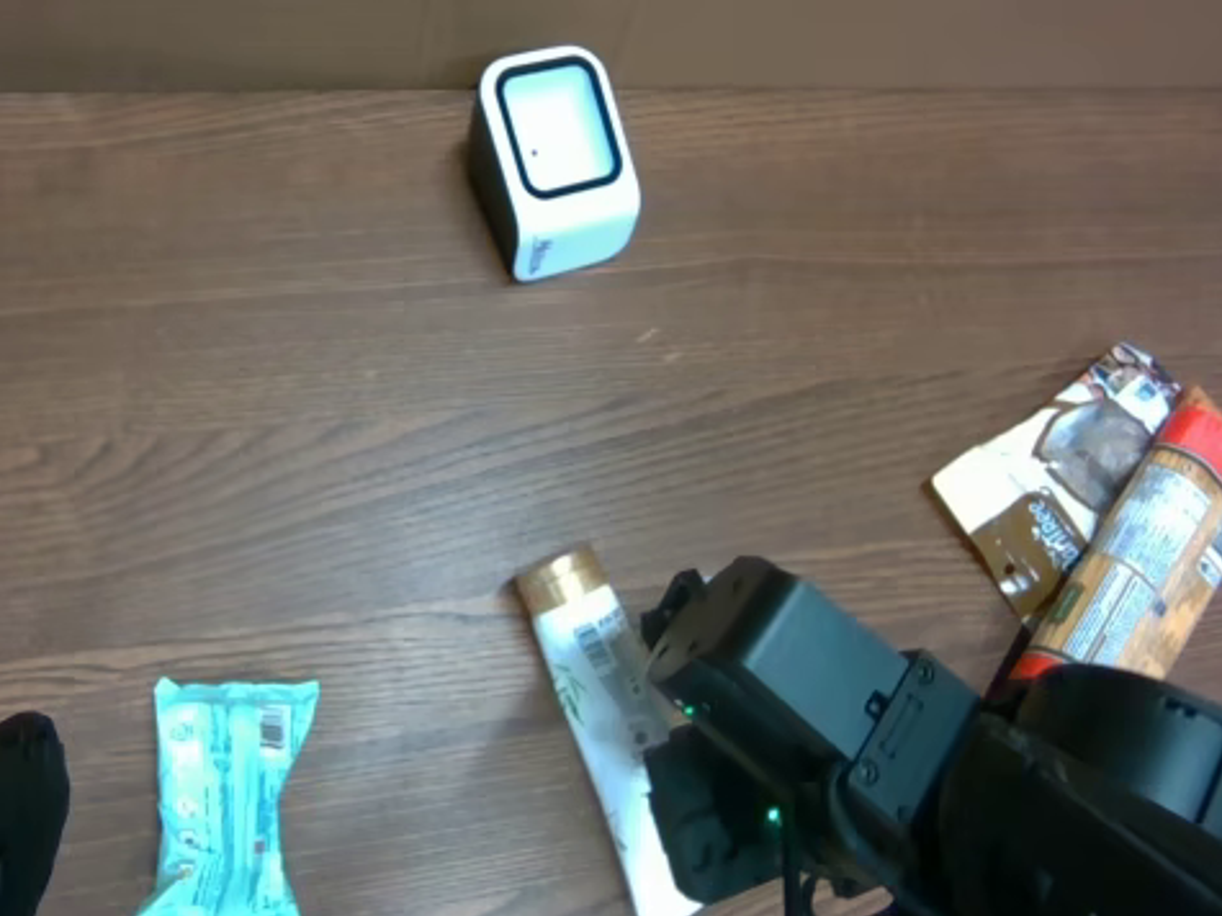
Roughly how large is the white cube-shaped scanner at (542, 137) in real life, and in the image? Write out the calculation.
Physical size ~ 13.9 cm
Opposite edges: (518, 54), (579, 266)
Size in pixels = sqrt((579 - 518)**2 + (266 - 54)**2) = 221 px
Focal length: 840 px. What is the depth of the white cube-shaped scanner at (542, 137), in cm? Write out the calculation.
Distance = focal length * physical size / size in pixels = 840 * 13.9 / 221 = 52.8 cm
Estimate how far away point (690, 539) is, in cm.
54.4
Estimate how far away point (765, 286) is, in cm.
61.6
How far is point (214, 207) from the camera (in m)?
0.559
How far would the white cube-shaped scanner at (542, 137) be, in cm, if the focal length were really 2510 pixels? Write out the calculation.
Distance = focal length * physical size / size in pixels = 2510 * 13.9 / 221 = 157.9 cm
